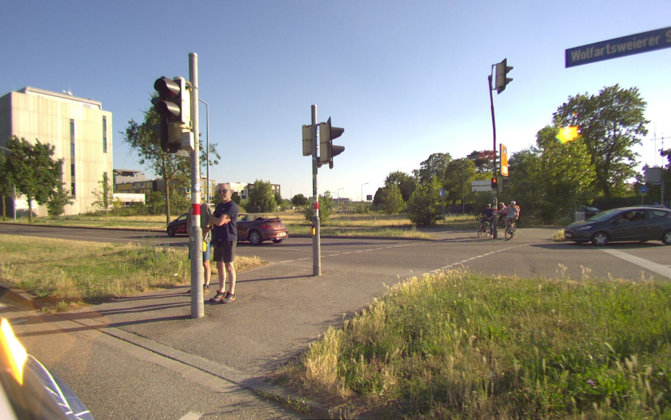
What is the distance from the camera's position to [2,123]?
6821 centimetres

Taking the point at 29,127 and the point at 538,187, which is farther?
the point at 29,127

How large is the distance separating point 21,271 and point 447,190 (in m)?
24.2

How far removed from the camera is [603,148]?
55862 mm

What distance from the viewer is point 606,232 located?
535 inches

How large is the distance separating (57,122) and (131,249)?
81.9m

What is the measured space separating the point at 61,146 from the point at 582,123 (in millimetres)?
97539

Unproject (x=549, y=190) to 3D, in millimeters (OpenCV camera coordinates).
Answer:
(16948, -1396, 26948)

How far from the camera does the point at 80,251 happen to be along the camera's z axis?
10151mm

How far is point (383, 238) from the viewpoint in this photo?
17.3 m

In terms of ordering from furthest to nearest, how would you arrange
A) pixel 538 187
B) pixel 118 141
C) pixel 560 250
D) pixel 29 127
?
pixel 29 127, pixel 118 141, pixel 538 187, pixel 560 250

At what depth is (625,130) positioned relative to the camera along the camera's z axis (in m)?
56.8

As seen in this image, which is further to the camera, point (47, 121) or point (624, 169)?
point (47, 121)

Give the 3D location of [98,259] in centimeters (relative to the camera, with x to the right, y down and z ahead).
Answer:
(-588, 125, 886)

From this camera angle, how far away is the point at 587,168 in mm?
24992

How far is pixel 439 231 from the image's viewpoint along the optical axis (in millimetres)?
20526

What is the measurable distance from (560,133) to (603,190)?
1718 inches

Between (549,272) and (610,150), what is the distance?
64024mm

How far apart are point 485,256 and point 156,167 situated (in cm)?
2745

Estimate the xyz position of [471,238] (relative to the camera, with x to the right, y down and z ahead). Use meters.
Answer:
(6.69, 1.38, 16.53)

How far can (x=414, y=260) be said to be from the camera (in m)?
8.72

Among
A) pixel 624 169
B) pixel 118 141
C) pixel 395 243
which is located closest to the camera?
pixel 395 243

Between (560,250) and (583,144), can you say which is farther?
(583,144)
